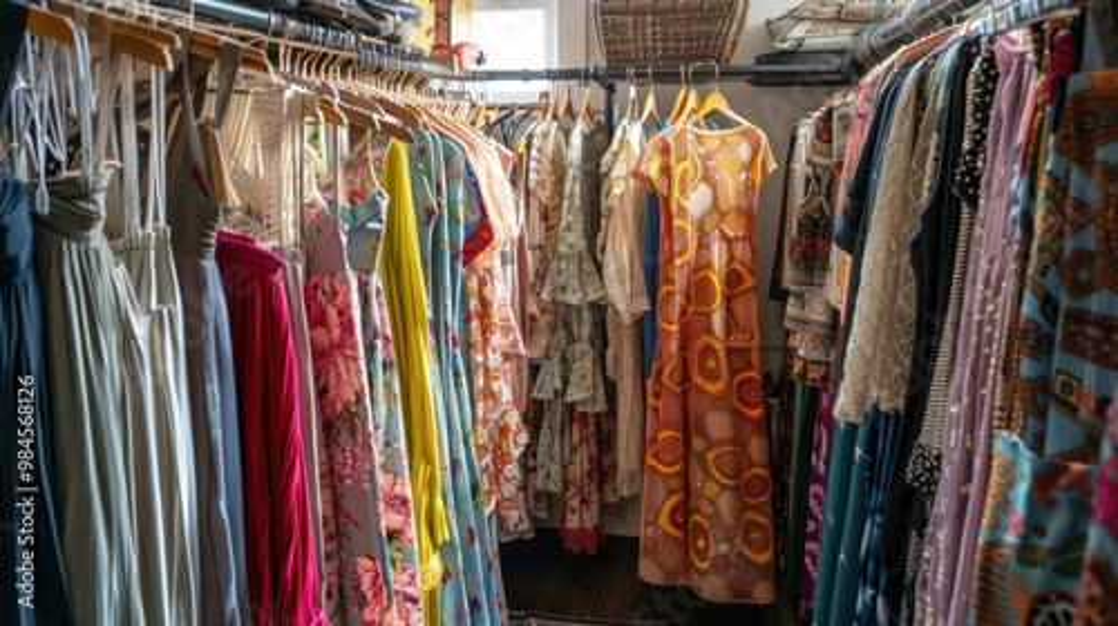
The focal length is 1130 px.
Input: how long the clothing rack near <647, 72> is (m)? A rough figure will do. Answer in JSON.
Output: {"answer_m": 1.1}
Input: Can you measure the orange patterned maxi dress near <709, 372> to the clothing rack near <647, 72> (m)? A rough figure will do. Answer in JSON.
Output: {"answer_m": 0.9}
